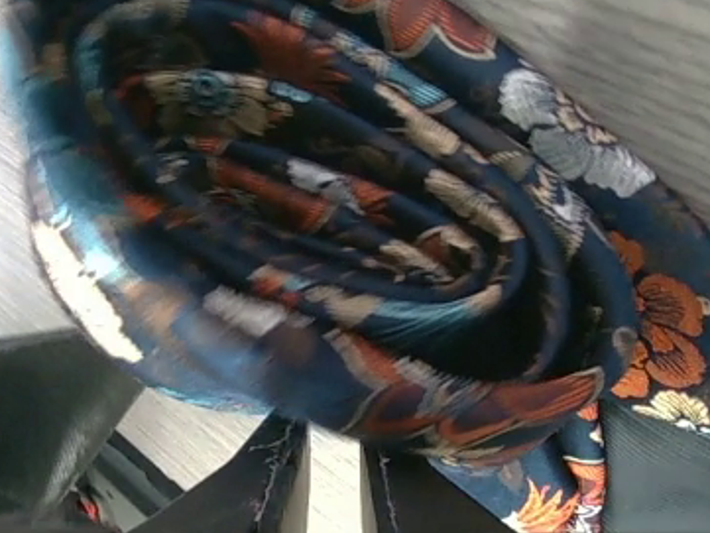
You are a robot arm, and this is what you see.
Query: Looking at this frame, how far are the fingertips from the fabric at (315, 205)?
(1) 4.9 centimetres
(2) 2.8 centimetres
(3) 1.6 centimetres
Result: (1)
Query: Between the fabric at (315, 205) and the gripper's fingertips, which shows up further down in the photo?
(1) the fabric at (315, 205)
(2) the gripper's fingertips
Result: (2)
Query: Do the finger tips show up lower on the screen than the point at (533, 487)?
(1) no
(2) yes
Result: (1)
